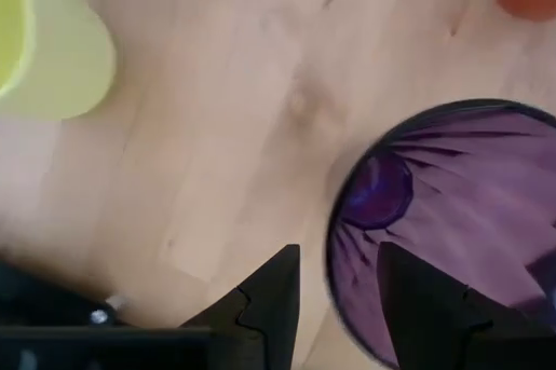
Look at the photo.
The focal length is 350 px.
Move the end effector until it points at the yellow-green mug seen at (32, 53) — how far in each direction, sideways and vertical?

12.6cm to the left and 6.3cm up.

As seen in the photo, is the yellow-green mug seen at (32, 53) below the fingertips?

No.

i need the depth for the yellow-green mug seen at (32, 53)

Approximately 15.0cm.

